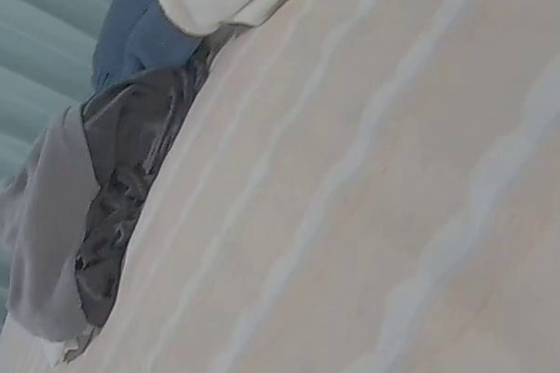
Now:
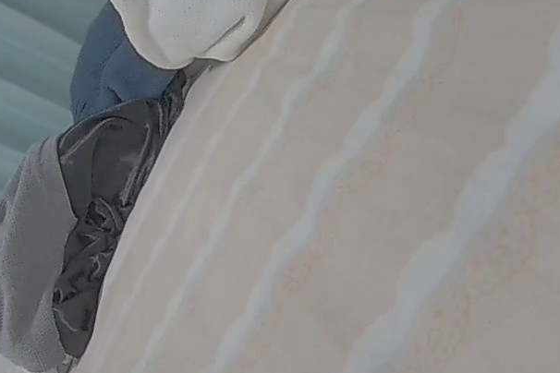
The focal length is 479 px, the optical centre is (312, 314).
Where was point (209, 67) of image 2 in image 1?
[236, 33]
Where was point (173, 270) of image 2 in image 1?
[207, 222]
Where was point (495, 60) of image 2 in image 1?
out of view
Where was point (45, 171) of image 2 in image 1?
[69, 136]
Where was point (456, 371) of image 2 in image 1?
[543, 256]
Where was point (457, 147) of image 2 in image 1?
[520, 56]
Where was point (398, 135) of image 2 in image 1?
[455, 55]
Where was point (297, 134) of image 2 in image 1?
[341, 73]
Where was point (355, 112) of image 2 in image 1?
[405, 43]
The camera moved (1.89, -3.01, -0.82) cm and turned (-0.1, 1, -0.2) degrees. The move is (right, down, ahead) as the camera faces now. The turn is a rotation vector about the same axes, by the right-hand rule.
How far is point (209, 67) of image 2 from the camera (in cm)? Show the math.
Match in image 1: (236, 33)
Lens distortion: too large to triangulate
Estimated depth ≈ 40.7 cm
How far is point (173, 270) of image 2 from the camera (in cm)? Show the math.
Match in image 1: (207, 222)
Lens distortion: small
With the camera's turn undone = (207, 222) rotated by (0.1, -1, 0.2) degrees = (198, 220)
Parallax in y = 220 - 270 = -50 px
Pixels from centre = 220 - 314 = -94 px
Depth = (focal length × move down - pixels from centre × move ahead) / parallax = (479 × (-3.01) - (-94) × (-0.82)) / (-50) = (-1441.79 - 77.08) / (-50) = -1518.87 / (-50) = 30.4 cm
